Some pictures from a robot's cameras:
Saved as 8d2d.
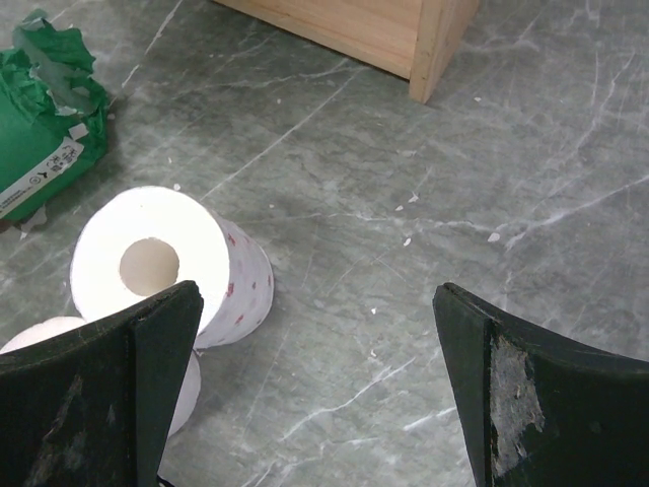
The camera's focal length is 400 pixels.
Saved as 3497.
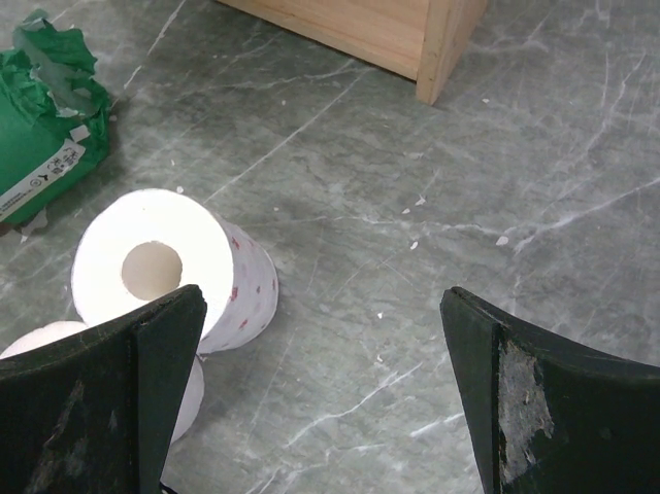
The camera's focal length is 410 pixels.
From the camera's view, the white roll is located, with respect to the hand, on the left.
